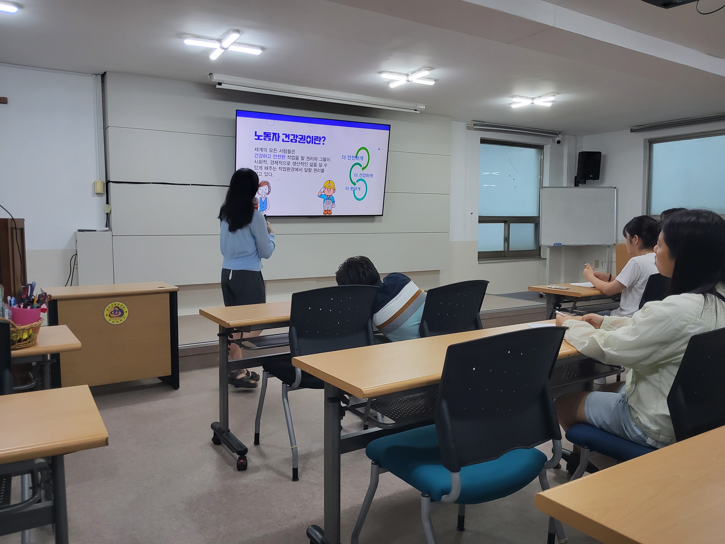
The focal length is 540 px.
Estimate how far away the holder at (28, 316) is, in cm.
219.6
